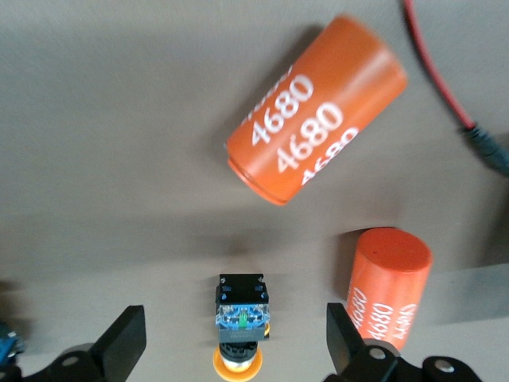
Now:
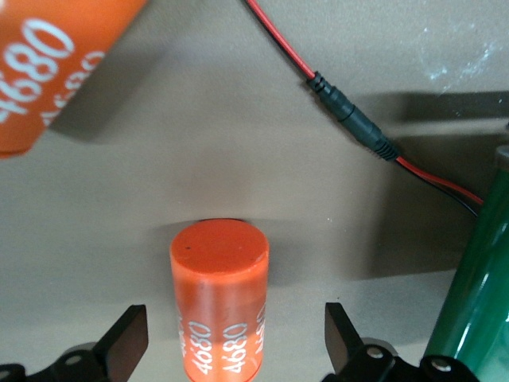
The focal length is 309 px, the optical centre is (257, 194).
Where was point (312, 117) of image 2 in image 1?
[460, 152]
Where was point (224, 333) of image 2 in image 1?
[401, 311]
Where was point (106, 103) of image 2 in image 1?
hidden
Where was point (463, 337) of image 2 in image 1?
out of view
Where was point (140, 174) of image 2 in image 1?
[333, 200]
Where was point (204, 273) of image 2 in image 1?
[393, 270]
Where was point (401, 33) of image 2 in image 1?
out of view
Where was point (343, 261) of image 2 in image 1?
[462, 254]
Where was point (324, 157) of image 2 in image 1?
[463, 180]
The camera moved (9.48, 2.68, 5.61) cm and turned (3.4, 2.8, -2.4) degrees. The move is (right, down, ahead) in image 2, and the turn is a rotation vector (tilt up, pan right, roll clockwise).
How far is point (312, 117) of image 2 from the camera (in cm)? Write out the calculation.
In image 1: (460, 152)
Lens distortion: small
Corrected for the turn = (460, 152) rotated by (-3.4, -2.8, 2.4) degrees = (439, 179)
Disparity in x = 439 - 312 = 127 px
Pixels from centre = 439 - 257 = 182 px
Depth = (focal length * move right - pixels from centre * move ahead) / disparity = (309 * 9.48 - 182 * 5.61) / 127 = (2929.32 - 1021.02) / 127 = 1908.3 / 127 = 15.0 cm
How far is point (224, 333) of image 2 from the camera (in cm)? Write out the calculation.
In image 1: (401, 311)
Lens distortion: small
Corrected for the turn = (401, 311) rotated by (-3.4, -2.8, 2.4) degrees = (381, 335)
Disparity in x = 381 - 224 = 157 px
Pixels from centre = 381 - 257 = 124 px
Depth = (focal length * move right - pixels from centre * move ahead) / disparity = (309 * 9.48 - 124 * 5.61) / 157 = (2929.32 - 695.64) / 157 = 2233.68 / 157 = 14.2 cm
